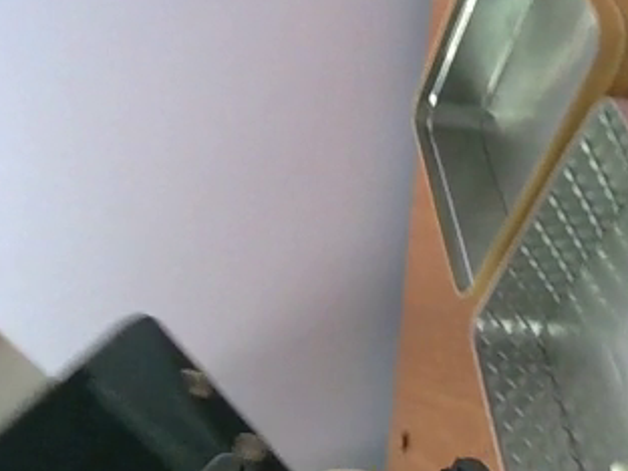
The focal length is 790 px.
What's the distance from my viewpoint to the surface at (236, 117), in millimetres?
750 millimetres
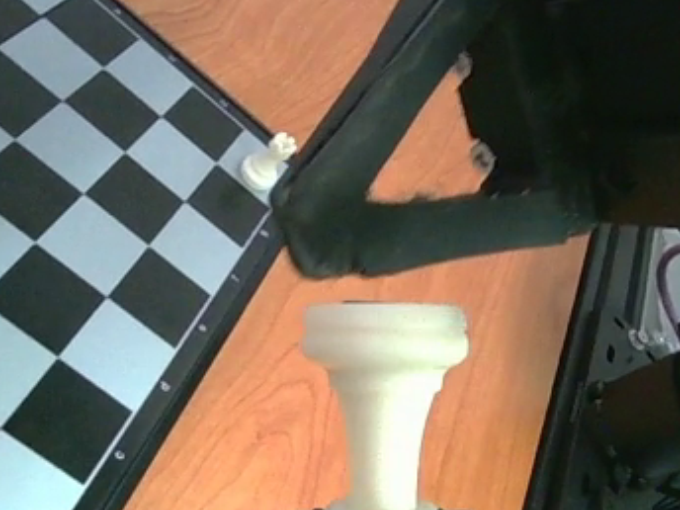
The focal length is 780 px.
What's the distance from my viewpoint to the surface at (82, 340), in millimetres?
273 millimetres
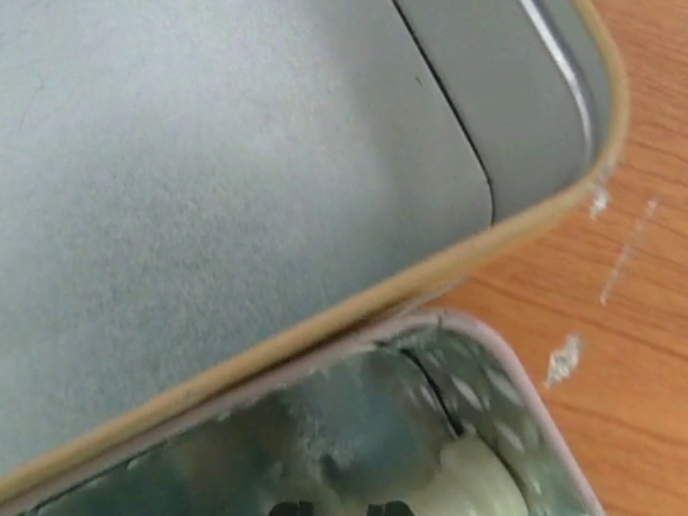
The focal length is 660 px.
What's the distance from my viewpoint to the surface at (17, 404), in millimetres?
124 millimetres
